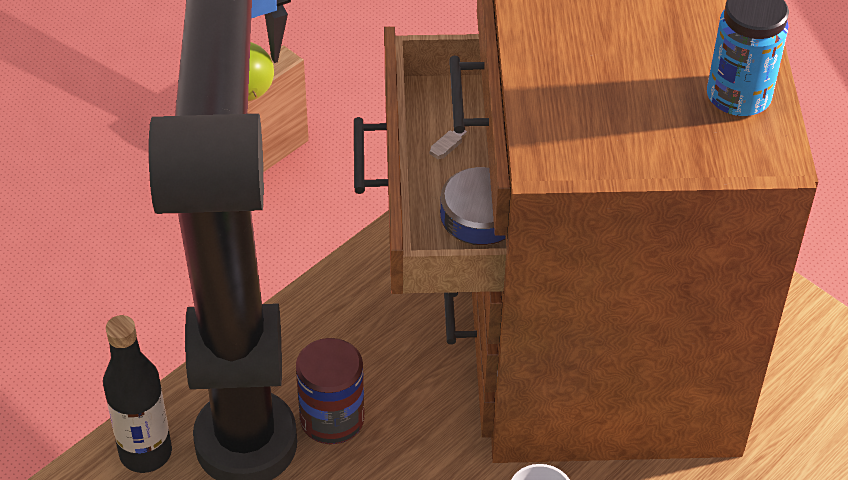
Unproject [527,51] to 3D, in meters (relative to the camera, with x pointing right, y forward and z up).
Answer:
(0.103, 1.738, 0.188)

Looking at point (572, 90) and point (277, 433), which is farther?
point (277, 433)

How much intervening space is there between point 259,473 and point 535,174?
0.52 meters

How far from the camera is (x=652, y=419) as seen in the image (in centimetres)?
191.0

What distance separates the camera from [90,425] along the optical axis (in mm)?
3128

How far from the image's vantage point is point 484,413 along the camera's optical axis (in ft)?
6.33

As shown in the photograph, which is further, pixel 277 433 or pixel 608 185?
pixel 277 433

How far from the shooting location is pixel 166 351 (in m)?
3.24

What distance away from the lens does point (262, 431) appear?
1914 mm

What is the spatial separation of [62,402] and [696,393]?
1.60m

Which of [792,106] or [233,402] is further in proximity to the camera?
[233,402]

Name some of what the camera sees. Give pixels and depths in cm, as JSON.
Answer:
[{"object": "bottle", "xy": [135, 401], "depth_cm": 184.8}]

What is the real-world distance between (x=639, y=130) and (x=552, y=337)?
24.8 centimetres

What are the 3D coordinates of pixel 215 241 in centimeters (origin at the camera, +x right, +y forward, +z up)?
(-19.2, 160.7, -0.1)

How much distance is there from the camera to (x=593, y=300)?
1743 millimetres

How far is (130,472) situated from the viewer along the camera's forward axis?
1.95 m

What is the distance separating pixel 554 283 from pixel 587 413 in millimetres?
234

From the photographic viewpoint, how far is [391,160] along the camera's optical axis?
1.78 meters
